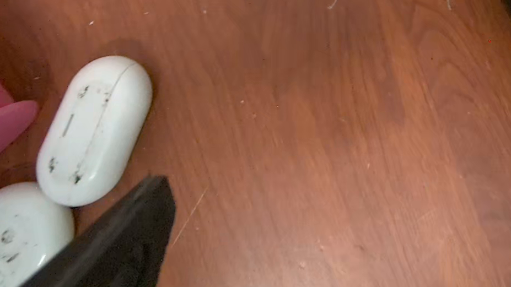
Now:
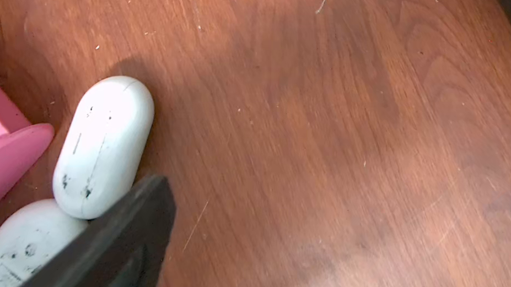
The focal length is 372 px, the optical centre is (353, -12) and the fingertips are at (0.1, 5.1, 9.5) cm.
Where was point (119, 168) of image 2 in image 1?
[112, 154]
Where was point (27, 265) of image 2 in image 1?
[2, 253]
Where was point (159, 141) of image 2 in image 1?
[155, 127]
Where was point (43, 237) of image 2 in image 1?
[22, 223]
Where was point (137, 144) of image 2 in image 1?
[132, 130]
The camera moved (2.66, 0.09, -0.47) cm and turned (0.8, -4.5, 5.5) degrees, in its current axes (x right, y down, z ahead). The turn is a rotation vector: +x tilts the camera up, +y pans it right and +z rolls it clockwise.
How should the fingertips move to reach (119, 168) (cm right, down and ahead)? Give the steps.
Match in image 1: (112, 154)
Lens distortion: small
With the camera's turn undone = (112, 154) rotated by (-0.8, 4.5, -5.5) degrees = (166, 173)
Disparity in x = 166 - 119 = 47 px
Pixels from centre = 166 - 353 = -187 px
Depth = (focal length × move right - pixels from centre × move ahead) / disparity = (372 × 2.66 - (-187) × (-0.47)) / 47 = (989.52 - 87.89) / 47 = 901.63 / 47 = 19.2 cm
Right of the camera ≈ -12.1 cm
Down from the camera ≈ 8.7 cm
From the fingertips = (right, down, depth) - fingertips = (-12.1, 8.7, 19.2) - (0.1, 5.1, 9.5) = (-12.2, 3.6, 9.7) cm
Would closing now pinch that exact spot? no
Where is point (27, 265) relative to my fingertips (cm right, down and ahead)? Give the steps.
Match in image 1: (2, 253)
Lens distortion: small
With the camera's turn undone = (2, 253) rotated by (-0.8, 4.5, -5.5) degrees = (75, 273)
Disparity in x = 75 - 27 = 48 px
Pixels from centre = 75 - 353 = -278 px
Depth = (focal length × move right - pixels from centre × move ahead) / disparity = (372 × 2.66 - (-278) × (-0.47)) / 48 = (989.52 - 130.66) / 48 = 858.86 / 48 = 17.9 cm
Right of the camera ≈ -15.8 cm
Down from the camera ≈ 12.5 cm
From the fingertips = (right, down, depth) - fingertips = (-15.8, 12.5, 17.9) - (0.1, 5.1, 9.5) = (-15.9, 7.4, 8.4) cm
Would closing now pinch that exact spot? no
